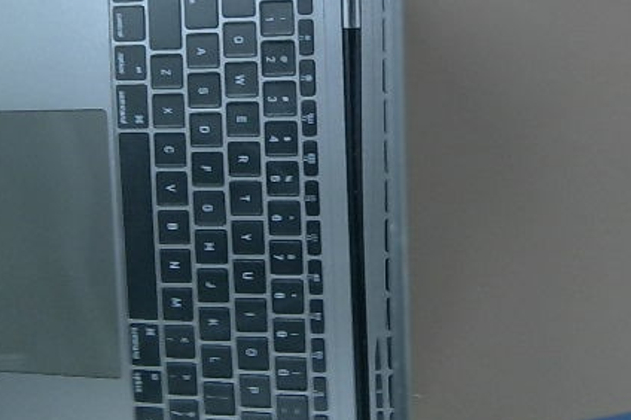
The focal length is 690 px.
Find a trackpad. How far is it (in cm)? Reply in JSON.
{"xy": [34, 167], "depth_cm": 35.2}
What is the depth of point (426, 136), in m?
0.382
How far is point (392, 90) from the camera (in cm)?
14.6
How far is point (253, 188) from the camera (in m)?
0.350
